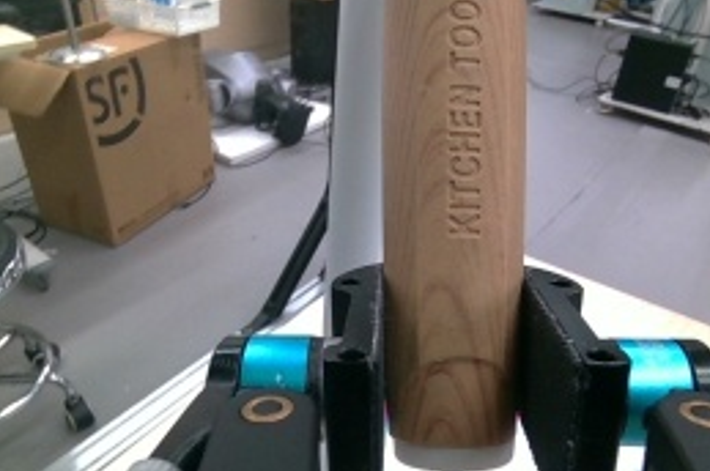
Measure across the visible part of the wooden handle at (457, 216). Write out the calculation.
Actual span ~ 2.3 cm
Endpoints: (385, 216), (522, 216)
Span in the image = 522 - 385 = 137 px
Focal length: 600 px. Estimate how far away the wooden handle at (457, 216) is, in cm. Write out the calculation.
Distance = focal length * actual span / span in the image = 600 * 2.3 / 137 = 10.1 cm
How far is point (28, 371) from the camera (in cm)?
132.2
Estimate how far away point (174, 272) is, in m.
1.75
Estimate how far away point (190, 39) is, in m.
1.88
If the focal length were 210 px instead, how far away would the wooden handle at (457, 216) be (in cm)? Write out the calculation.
Distance = focal length * actual span / span in the image = 210 * 2.3 / 137 = 3.5 cm
